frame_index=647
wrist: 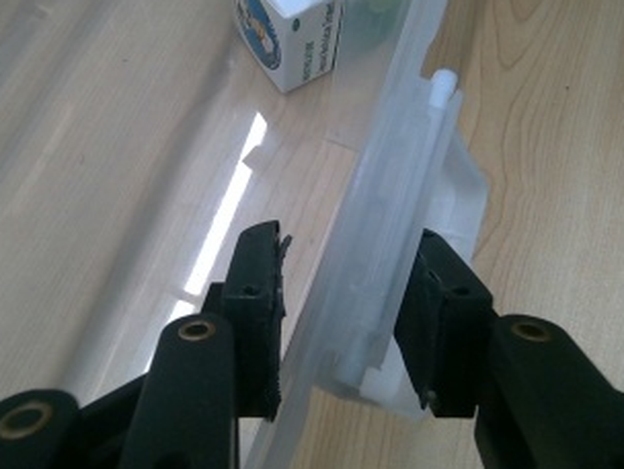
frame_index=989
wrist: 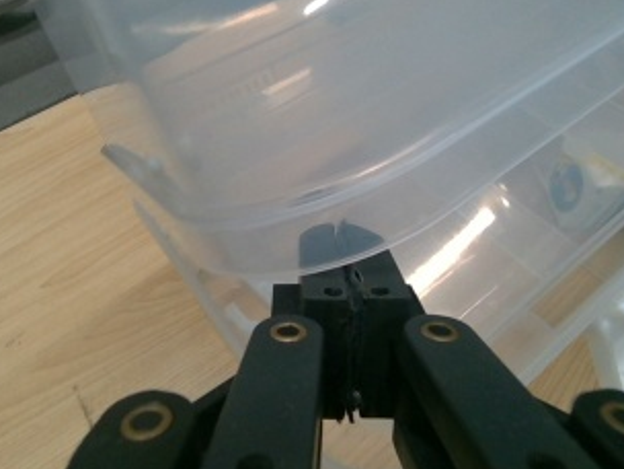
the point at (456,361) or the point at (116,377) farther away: the point at (116,377)
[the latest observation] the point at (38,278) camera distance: 29 cm
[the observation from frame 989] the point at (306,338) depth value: 7 cm
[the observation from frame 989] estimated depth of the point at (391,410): 8 cm
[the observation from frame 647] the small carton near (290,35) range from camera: 16 cm
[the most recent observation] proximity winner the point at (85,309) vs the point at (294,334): the point at (294,334)
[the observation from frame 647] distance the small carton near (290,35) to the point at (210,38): 6 cm
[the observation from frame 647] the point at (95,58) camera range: 19 cm
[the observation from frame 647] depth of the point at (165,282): 17 cm
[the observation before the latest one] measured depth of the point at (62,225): 17 cm
